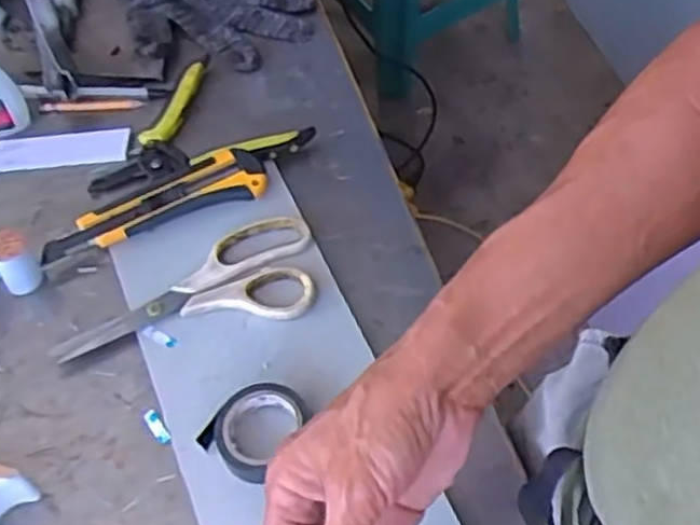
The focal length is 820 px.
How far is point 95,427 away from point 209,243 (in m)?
0.153

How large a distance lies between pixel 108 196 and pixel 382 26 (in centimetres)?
106.4

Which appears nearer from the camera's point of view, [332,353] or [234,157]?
[332,353]

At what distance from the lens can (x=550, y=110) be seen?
168.4 centimetres

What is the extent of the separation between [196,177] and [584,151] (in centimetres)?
32.4

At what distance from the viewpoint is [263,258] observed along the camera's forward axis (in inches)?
23.30

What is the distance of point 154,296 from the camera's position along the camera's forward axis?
60.3 centimetres

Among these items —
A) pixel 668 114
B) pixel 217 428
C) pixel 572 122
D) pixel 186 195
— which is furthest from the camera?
pixel 572 122

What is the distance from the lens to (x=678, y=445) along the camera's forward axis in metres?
0.279

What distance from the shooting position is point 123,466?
0.525 meters

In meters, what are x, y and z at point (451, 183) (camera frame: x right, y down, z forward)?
(0.197, -0.153, 1.584)

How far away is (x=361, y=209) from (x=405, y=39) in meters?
1.116

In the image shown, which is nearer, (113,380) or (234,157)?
(113,380)

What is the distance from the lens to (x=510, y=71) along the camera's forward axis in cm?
173.8

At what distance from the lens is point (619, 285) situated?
0.388 meters

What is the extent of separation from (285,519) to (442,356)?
10.5 centimetres

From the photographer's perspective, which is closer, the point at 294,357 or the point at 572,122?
the point at 294,357

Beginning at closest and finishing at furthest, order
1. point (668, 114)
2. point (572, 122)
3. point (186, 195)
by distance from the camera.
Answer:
point (668, 114)
point (186, 195)
point (572, 122)

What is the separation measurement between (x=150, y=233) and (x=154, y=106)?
5.55 inches

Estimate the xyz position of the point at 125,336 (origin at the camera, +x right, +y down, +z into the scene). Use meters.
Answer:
(-0.151, 0.050, 0.569)

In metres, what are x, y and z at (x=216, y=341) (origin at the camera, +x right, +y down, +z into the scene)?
(-0.090, 0.053, 0.563)

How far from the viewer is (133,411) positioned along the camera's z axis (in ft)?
1.782

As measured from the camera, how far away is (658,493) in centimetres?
28.2
